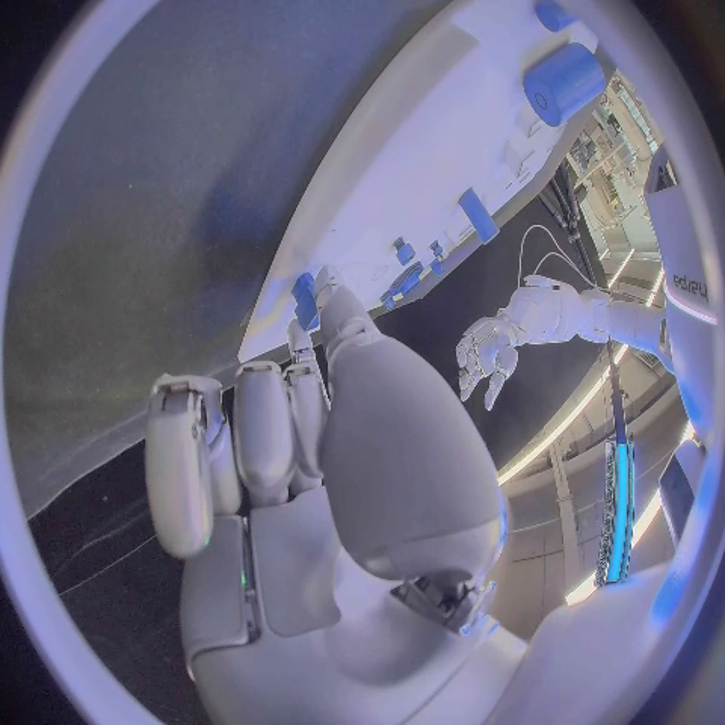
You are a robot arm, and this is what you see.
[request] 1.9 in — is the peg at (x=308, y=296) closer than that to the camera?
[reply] no
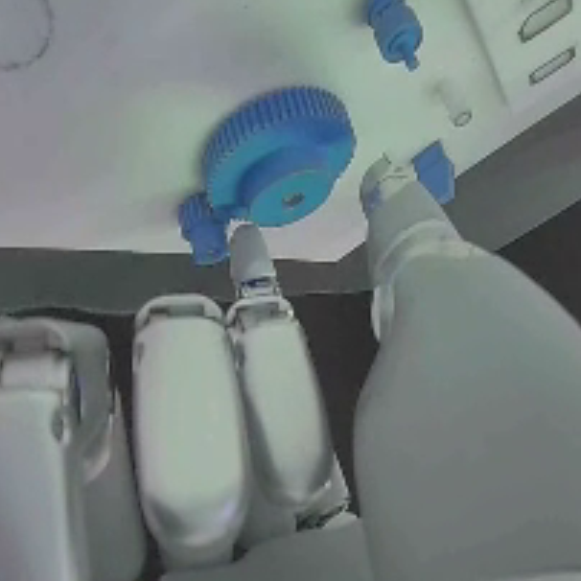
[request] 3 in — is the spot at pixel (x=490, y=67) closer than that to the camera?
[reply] no
